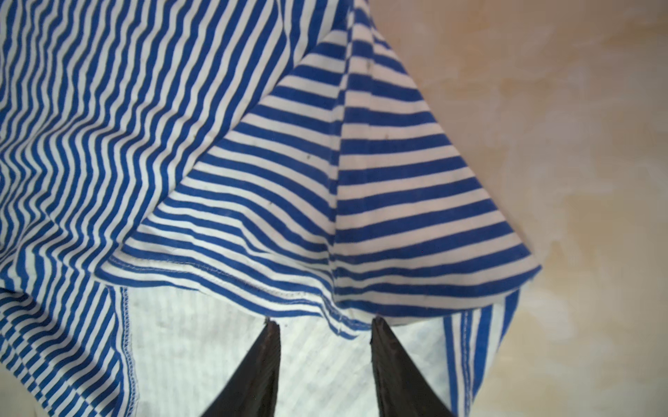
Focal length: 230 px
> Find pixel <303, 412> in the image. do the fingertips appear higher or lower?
higher
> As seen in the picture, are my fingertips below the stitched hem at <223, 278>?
yes
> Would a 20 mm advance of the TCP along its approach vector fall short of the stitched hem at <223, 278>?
yes
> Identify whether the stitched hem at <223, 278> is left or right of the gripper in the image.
left
